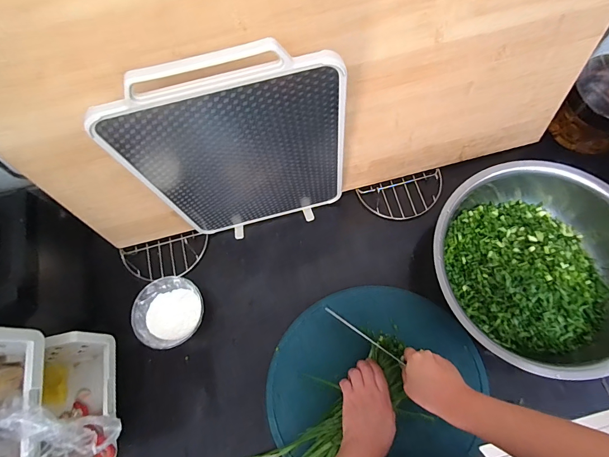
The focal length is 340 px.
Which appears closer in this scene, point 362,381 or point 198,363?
point 362,381

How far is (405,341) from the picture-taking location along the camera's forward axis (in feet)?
1.883

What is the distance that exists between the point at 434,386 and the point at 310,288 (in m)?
0.265

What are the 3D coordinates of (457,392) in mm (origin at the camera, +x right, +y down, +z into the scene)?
(194, 209, 413)

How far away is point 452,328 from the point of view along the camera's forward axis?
571 millimetres

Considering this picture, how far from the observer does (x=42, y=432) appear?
378mm

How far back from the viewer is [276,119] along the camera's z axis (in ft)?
1.380

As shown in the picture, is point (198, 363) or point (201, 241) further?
point (201, 241)

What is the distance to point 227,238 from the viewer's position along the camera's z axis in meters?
0.677

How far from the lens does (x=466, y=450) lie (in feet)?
1.727

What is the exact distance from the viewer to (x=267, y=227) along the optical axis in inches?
26.79

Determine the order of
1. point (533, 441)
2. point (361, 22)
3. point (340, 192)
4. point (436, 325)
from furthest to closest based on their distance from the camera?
point (340, 192)
point (436, 325)
point (361, 22)
point (533, 441)

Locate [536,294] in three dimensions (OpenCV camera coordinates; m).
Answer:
(0.363, 0.104, 0.510)

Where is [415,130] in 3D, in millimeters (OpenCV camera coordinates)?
(192, -168, 577)

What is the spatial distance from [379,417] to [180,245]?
47.9cm

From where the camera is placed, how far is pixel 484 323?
54.7 centimetres

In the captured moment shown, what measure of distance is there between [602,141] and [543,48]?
0.275m

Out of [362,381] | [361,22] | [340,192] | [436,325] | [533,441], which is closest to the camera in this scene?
[533,441]

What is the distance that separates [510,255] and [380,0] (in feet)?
1.401

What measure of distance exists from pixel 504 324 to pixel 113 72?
0.656 metres

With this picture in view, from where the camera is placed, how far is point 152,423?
1.905 ft

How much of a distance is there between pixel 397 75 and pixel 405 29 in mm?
62

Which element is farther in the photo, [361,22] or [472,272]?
[472,272]
